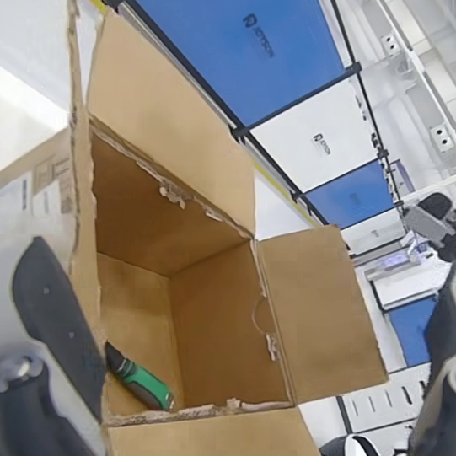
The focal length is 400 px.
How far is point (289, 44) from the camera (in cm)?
267.3
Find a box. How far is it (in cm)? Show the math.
Pixel: (139, 196)
Edge pixels: (29, 153), (307, 432)
Apparent size = √((307 − 29)² + (432 − 153)²) = 394 px
Physical size ≈ 40.8 cm
Depth = focal length × physical size ÷ apparent size = 400 × 40.8 ÷ 394 = 41.4 cm
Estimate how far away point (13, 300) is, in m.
0.086
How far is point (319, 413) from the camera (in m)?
2.678
